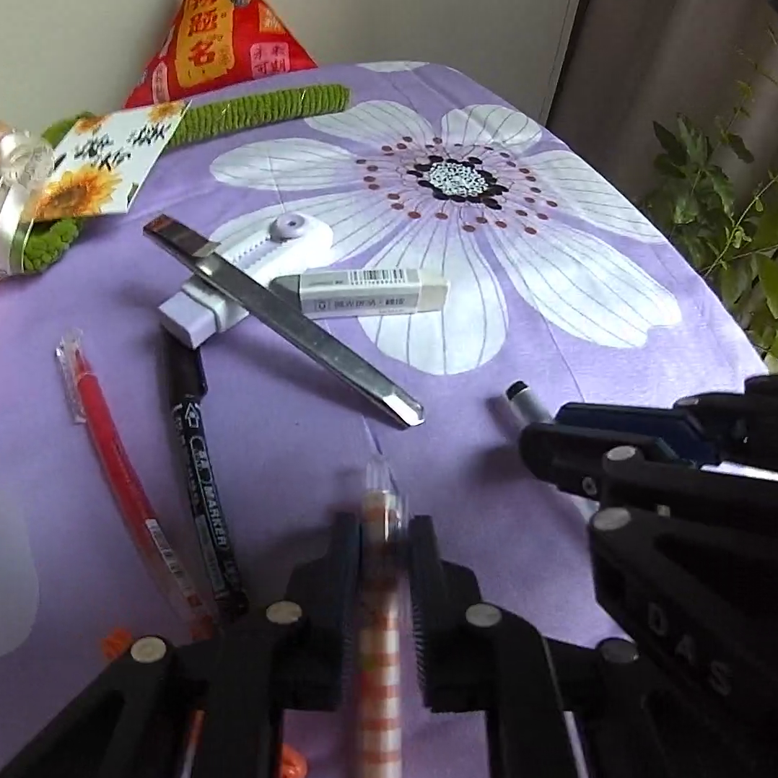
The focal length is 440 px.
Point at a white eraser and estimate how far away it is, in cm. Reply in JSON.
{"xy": [362, 294], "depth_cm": 15.6}
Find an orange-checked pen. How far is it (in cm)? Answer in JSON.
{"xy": [380, 705], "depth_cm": 9.9}
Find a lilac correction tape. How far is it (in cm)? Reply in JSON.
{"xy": [298, 245], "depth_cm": 16.3}
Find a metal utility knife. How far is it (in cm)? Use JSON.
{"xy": [286, 322], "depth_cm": 14.1}
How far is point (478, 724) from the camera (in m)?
0.103
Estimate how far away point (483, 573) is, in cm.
12.4
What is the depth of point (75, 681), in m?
0.096
